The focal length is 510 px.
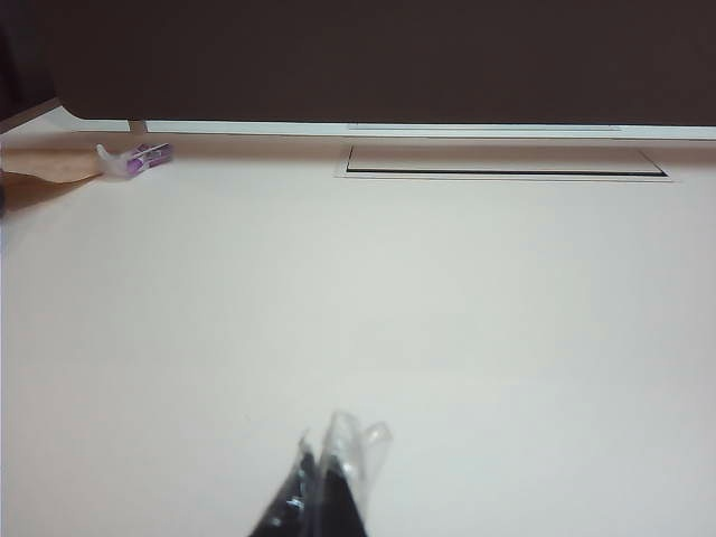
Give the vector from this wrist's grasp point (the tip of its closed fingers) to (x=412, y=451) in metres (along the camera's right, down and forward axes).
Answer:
(0.033, 0.059, 0.176)

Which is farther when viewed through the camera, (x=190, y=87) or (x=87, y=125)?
(x=87, y=125)

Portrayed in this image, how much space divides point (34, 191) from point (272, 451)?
1.551ft

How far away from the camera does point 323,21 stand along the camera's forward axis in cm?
63.9

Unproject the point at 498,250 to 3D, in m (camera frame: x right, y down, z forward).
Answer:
(0.117, -0.018, 0.452)

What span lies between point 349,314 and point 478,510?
167mm

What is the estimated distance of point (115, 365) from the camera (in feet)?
1.079

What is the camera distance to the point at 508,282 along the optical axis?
16.05 inches

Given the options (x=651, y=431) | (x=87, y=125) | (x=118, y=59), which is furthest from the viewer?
(x=87, y=125)

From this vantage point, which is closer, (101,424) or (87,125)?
(101,424)

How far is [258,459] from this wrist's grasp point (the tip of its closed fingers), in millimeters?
189

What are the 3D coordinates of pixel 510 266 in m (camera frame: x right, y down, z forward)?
(0.121, -0.003, 0.428)

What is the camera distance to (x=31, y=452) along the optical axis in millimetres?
271

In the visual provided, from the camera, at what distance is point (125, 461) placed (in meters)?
0.267

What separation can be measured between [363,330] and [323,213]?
19.5 cm

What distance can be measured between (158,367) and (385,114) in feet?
1.628

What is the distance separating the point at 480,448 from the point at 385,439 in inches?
2.01

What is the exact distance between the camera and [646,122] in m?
0.691

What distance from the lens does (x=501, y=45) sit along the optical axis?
0.642 metres

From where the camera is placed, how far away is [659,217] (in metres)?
0.502

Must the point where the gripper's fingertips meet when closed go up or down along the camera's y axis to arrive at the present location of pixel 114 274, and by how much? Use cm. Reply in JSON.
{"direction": "up", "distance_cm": 3.4}

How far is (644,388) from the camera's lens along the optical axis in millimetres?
308

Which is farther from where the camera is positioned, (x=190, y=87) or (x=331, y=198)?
(x=190, y=87)

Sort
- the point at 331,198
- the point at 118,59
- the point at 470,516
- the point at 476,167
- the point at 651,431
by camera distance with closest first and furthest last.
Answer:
the point at 470,516, the point at 651,431, the point at 331,198, the point at 476,167, the point at 118,59

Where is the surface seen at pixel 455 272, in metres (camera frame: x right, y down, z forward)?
(0.073, 0.002, 0.421)

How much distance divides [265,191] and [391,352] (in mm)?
297

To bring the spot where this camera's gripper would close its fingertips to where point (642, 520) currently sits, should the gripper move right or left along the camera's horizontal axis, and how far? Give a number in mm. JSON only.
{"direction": "right", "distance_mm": 137}
